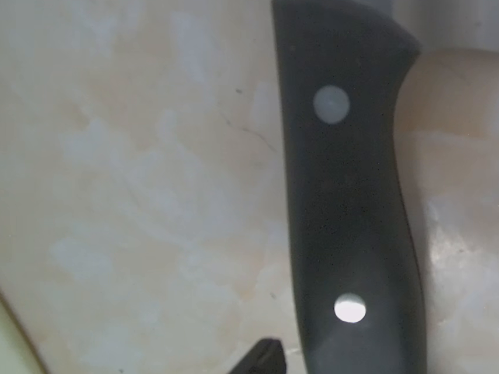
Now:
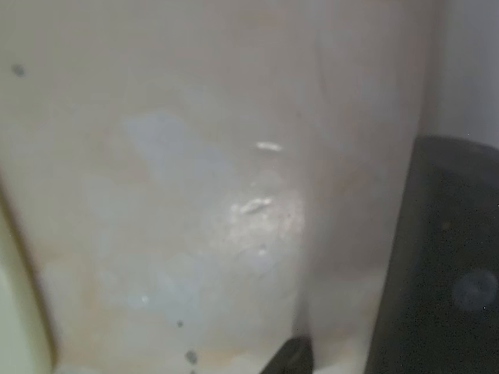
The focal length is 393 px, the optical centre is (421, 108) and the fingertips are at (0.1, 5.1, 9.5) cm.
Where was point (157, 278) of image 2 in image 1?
[99, 340]
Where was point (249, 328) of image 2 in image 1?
[160, 366]
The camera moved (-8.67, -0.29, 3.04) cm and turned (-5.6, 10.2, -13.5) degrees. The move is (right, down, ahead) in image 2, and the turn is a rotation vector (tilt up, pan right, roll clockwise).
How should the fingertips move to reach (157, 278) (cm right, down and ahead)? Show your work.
In image 1: (99, 340)
Lens distortion: small
With the camera's turn undone = (99, 340) rotated by (5.6, -10.2, 13.5) degrees = (-71, 230)
Shift in x = -71 - 157 = -228 px
Pixels from centre = -71 - 421 = -492 px
Depth = (focal length * move right - pixels from centre * move ahead) / shift = (393 * (-8.67) - (-492) * 3.04) / (-228) = (-3407.31 - (-1495.68)) / (-228) = -1911.63 / (-228) = 8.4 cm
Right of the camera: about -5.6 cm
Down from the camera: about 3.4 cm
Offset = (right, down, depth) - fingertips = (-5.6, 3.4, 8.4) - (0.1, 5.1, 9.5) = (-5.7, -1.7, -1.1) cm
Between the fingers? no
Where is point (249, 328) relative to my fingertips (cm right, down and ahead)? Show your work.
In image 1: (160, 366)
Lens distortion: small
With the camera's turn undone = (160, 366) rotated by (5.6, -10.2, 13.5) degrees = (5, 269)
Shift in x = 5 - 249 = -244 px
Pixels from centre = 5 - 421 = -416 px
Depth = (focal length * move right - pixels from centre * move ahead) / shift = (393 * (-8.67) - (-416) * 3.04) / (-244) = (-3407.31 - (-1264.64)) / (-244) = -2142.67 / (-244) = 8.8 cm
Right of the camera: about -3.9 cm
Down from the camera: about 4.6 cm
Offset = (right, down, depth) - fingertips = (-3.9, 4.6, 8.8) - (0.1, 5.1, 9.5) = (-4.0, -0.5, -0.7) cm
Between the fingers? maybe
